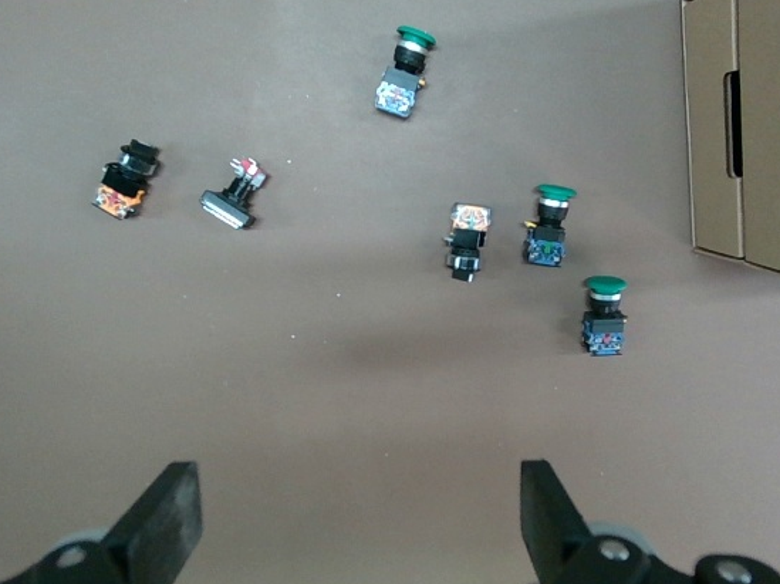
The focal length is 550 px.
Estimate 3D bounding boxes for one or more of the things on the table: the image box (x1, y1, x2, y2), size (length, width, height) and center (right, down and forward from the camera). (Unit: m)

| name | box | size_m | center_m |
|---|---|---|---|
| small bottle with green cap | [375, 26, 436, 118] | [0.078, 0.037, 0.030] | [0.014, -0.207, 0.519] |
| small bottle with black cap | [92, 139, 159, 219] | [0.078, 0.040, 0.034] | [-0.260, -0.113, 0.544] |
| small bottle with green cap | [524, 185, 577, 267] | [0.079, 0.037, 0.027] | [0.157, -0.068, 0.550] |
| small bottle with green cap | [581, 276, 627, 357] | [0.079, 0.038, 0.029] | [0.219, 0.024, 0.569] |

